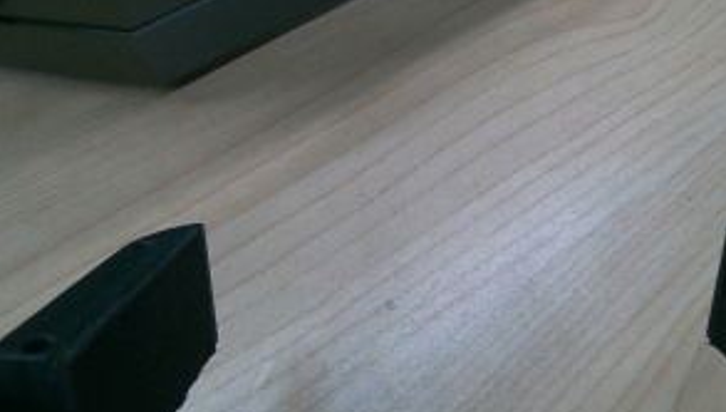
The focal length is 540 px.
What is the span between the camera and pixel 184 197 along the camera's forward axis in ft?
0.479

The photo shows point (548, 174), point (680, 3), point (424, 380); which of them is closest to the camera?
point (424, 380)

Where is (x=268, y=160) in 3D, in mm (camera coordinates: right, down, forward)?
(-25, -12, 149)

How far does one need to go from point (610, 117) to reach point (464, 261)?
5.9 cm

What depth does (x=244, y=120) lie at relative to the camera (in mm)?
157

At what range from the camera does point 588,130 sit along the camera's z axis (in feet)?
0.463

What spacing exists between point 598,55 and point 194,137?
0.119m

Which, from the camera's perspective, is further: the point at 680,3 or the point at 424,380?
the point at 680,3

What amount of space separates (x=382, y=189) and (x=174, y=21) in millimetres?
70

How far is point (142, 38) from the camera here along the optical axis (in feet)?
0.469

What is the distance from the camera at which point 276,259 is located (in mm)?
134

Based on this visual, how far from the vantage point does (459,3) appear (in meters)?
0.171

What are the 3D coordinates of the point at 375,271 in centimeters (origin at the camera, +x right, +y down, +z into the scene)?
(0.3, 1.6, 12.9)

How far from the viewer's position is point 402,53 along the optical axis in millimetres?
163

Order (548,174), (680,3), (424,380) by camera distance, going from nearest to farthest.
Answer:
(424,380)
(548,174)
(680,3)

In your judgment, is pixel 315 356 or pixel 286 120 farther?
pixel 286 120

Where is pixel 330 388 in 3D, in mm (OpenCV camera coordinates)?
(-7, 40, 117)

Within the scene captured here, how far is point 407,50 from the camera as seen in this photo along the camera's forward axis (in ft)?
0.537

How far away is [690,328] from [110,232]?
142mm

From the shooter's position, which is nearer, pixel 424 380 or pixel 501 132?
pixel 424 380

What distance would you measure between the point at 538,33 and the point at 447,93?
36 mm

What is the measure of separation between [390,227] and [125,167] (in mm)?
76

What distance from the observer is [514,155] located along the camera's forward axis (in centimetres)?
14.0
